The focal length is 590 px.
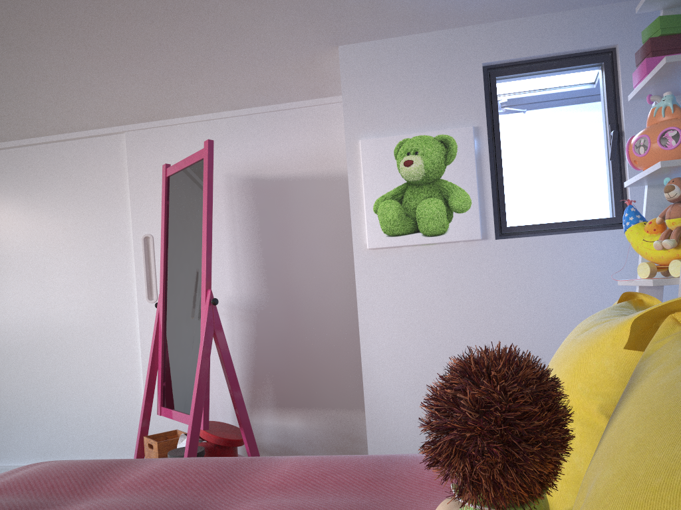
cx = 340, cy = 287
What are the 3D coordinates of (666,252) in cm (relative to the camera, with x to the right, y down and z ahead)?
(90, -10, 162)

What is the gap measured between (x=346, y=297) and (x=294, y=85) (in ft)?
3.27

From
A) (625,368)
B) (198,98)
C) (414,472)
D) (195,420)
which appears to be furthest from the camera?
(198,98)

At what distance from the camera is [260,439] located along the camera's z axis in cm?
287

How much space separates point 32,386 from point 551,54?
2.96 meters

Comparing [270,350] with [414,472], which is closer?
[414,472]

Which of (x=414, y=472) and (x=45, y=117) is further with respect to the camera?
(x=45, y=117)

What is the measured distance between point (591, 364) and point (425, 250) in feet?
5.07

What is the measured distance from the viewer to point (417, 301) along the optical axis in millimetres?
2348

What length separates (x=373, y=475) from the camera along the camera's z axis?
47.6 inches

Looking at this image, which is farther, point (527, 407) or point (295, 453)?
point (295, 453)

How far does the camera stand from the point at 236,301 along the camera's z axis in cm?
288

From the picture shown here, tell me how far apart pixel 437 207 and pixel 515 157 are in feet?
1.22

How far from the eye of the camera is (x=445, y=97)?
7.61ft

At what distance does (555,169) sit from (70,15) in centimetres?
192

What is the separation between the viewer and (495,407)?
0.61m

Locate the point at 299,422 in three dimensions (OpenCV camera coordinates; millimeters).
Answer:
(-196, 648, 2828)

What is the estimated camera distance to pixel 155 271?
2963 millimetres

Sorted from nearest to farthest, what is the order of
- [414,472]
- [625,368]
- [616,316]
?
[625,368] → [616,316] → [414,472]

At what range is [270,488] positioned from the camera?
1193mm

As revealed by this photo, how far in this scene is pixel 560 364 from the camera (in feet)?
3.05

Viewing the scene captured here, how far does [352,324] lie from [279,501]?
1.71 meters

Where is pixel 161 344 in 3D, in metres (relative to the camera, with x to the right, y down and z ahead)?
(-0.80, 0.26, 2.64)
